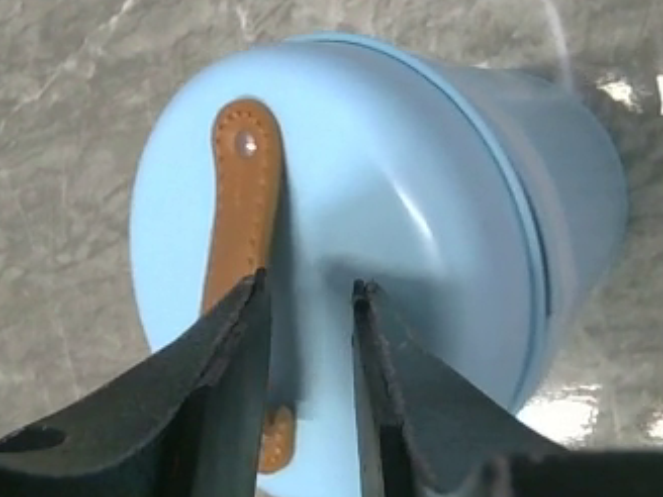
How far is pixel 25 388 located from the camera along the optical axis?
17.89 inches

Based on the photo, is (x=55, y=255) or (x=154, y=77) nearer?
(x=154, y=77)

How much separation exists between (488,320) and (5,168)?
0.358 metres

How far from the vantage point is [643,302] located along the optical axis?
0.987 ft

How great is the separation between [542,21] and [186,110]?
17.9 centimetres

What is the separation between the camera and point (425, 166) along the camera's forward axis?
149 millimetres

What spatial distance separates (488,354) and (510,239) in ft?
0.075

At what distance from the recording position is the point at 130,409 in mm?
86

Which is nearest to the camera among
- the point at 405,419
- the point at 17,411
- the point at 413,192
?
the point at 405,419

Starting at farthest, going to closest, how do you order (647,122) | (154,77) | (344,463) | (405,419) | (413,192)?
(154,77)
(647,122)
(344,463)
(413,192)
(405,419)

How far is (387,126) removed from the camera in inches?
5.93

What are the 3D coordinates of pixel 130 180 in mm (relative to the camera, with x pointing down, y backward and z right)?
(-34, -398, -101)

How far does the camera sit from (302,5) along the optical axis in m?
0.342

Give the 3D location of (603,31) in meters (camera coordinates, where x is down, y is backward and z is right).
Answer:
(-0.082, -0.291, 0.102)

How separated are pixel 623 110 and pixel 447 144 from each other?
0.168 metres

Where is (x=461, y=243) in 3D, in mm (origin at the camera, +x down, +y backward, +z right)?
(-1, -148, 24)

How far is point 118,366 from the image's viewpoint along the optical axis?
421 mm

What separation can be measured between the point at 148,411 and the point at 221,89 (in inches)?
3.83

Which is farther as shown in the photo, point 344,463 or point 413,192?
point 344,463

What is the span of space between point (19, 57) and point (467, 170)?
0.339m

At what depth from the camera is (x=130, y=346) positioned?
0.415 metres

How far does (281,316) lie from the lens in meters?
0.167

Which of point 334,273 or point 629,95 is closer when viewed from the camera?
point 334,273
